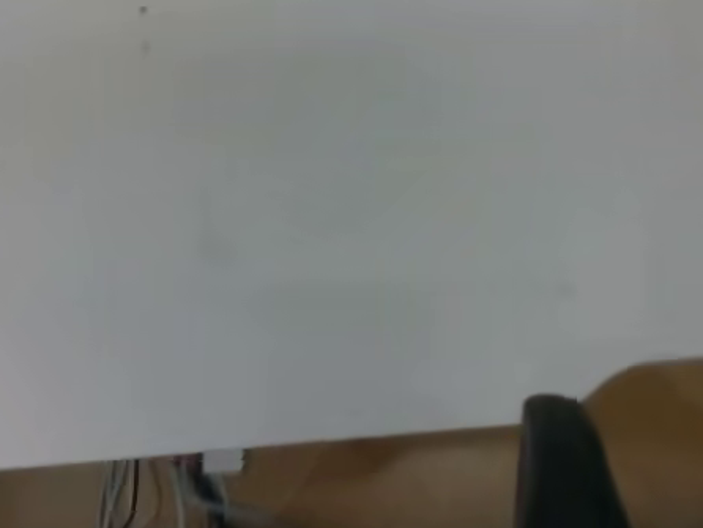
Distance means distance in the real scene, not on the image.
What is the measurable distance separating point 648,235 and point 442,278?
0.347 ft

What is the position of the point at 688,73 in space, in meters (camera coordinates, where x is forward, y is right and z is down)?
(0.498, 0.175, -0.100)

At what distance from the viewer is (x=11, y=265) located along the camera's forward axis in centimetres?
49.5

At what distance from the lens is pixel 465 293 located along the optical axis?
480 mm

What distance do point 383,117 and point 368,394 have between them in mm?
144

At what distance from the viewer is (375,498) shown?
117.5cm

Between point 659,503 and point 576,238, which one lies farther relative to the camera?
point 659,503

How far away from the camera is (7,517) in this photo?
1.226m

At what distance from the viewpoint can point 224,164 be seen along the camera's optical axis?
0.501m

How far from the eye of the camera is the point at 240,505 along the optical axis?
118.2cm

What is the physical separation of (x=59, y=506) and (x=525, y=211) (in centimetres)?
92.3

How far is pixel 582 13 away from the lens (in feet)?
1.668

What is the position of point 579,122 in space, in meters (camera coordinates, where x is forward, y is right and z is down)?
(0.496, 0.118, -0.074)

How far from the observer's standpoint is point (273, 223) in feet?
1.617

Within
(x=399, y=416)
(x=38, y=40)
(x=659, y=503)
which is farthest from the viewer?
(x=659, y=503)

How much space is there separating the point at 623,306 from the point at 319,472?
0.767m

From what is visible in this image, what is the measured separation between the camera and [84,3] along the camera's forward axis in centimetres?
52.3

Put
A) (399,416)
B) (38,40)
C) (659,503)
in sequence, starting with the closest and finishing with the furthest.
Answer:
1. (399,416)
2. (38,40)
3. (659,503)

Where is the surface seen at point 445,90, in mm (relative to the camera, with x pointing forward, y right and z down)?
(503, 49, -91)

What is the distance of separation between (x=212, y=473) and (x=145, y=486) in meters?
0.084

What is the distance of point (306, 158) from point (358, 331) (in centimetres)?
9.5

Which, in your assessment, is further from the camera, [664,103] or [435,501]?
[435,501]
